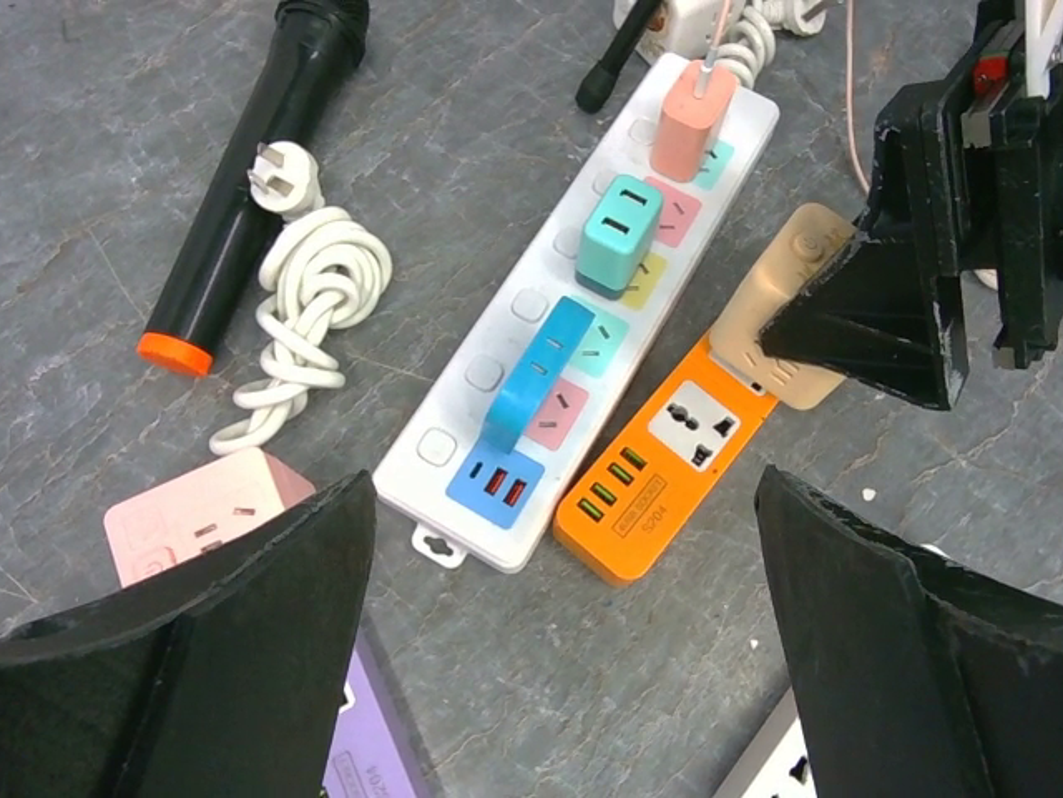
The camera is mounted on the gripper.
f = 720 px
(1) If the robot kept only the left half of the image, would the plug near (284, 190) still be visible?
Solution: yes
(2) Sorting the plug and the white power strip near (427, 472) by pixel row counted from the top, largest first, which ends up first in the list: the white power strip or the plug?
Solution: the white power strip
(3) If this photo were printed as a transparency, would the plug appear on the right or left when viewed face-down?
Solution: right
